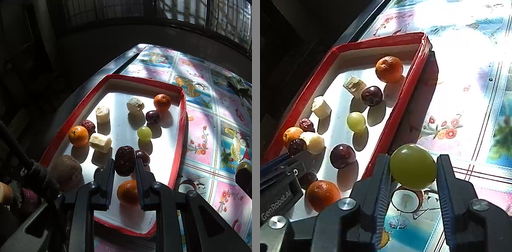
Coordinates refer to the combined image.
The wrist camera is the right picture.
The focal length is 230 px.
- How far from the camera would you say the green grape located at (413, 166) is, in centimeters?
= 11.6
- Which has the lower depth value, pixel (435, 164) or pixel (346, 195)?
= pixel (435, 164)
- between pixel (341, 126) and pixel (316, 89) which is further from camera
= pixel (316, 89)
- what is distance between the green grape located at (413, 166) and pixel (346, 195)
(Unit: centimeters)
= 14.8
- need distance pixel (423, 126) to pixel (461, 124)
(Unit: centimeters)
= 4.3
